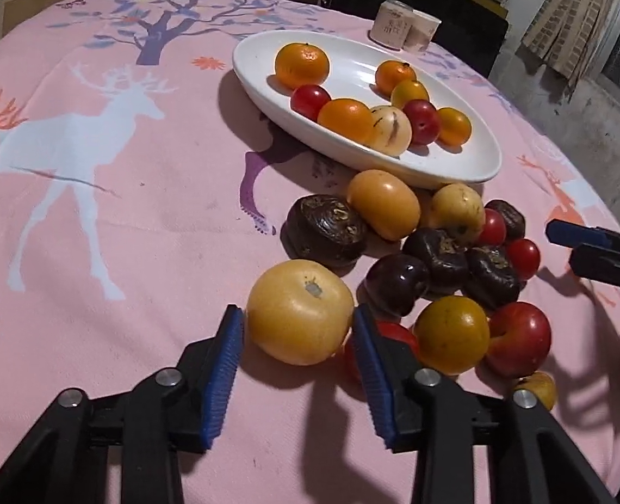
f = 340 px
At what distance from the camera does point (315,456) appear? roughly 0.111 meters
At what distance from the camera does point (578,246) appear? roughly 0.142 meters
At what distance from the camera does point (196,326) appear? roughly 0.130 meters
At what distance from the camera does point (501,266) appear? roughly 0.185 meters
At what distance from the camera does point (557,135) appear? roughly 1.251 meters
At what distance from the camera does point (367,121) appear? roughly 0.210 meters
